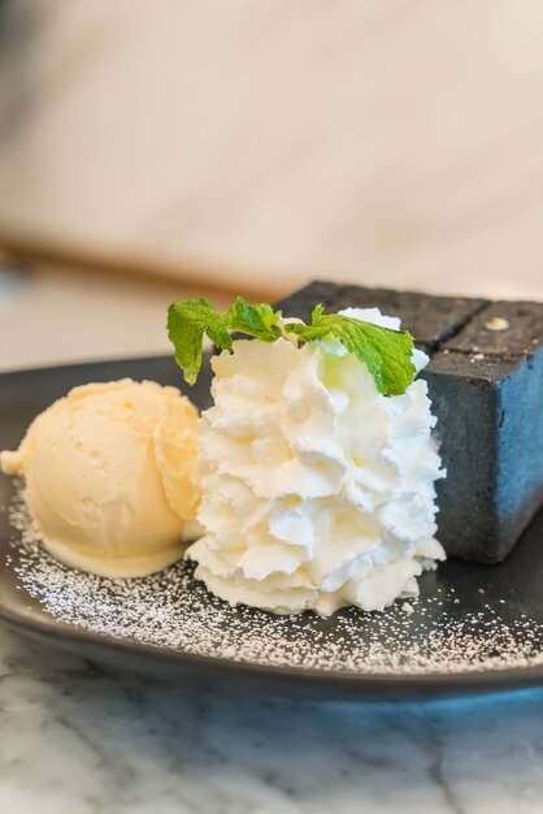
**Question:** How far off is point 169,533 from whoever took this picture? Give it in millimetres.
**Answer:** 472 mm

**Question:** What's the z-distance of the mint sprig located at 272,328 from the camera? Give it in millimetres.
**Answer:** 439 mm

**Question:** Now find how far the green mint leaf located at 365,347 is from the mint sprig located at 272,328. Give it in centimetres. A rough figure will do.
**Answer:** 3 cm

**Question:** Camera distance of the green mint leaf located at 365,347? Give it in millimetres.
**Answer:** 423 mm

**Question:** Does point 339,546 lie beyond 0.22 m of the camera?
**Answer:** yes

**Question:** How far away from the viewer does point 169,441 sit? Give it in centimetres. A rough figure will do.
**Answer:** 47 cm

